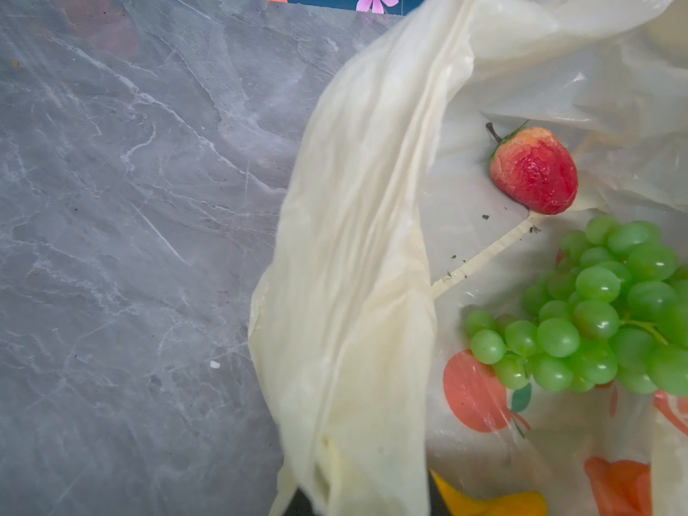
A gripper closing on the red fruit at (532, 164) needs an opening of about 6.8 cm.
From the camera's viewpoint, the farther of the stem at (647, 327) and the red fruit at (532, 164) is the red fruit.
